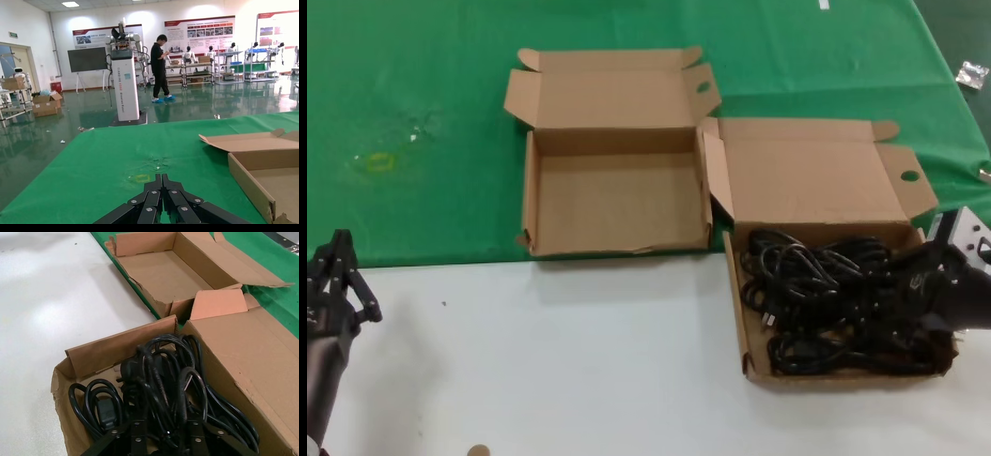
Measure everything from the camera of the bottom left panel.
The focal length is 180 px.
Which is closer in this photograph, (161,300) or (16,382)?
(16,382)

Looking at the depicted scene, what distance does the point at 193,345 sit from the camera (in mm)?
278

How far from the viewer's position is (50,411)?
244mm

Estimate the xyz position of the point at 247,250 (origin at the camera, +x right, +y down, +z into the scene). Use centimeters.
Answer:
(31.4, -30.6, 58.6)

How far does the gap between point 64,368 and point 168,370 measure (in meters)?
0.136

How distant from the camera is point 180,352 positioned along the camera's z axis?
9.69 inches

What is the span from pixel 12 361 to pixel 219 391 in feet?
1.049

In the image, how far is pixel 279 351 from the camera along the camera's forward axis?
0.337 metres

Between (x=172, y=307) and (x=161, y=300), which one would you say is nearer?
(x=172, y=307)

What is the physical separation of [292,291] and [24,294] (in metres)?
0.638

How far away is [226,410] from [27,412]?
0.260 metres

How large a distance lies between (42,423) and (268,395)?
30.8 centimetres

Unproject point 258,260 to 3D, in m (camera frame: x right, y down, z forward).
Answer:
(0.337, -0.264, 0.561)

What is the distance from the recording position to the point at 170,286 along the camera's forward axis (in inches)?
16.49

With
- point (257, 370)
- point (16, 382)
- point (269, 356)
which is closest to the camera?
point (16, 382)

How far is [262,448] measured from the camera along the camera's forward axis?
0.769 ft

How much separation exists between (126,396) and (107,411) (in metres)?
0.033

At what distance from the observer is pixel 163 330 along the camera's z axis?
299 millimetres

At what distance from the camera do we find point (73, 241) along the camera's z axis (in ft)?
1.587

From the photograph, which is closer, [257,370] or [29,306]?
[257,370]

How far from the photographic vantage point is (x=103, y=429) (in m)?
0.220

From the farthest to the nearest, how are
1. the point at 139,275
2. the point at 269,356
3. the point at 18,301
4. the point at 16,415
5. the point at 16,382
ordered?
the point at 139,275 → the point at 18,301 → the point at 269,356 → the point at 16,382 → the point at 16,415

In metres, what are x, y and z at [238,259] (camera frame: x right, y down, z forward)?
(0.264, -0.256, 0.541)
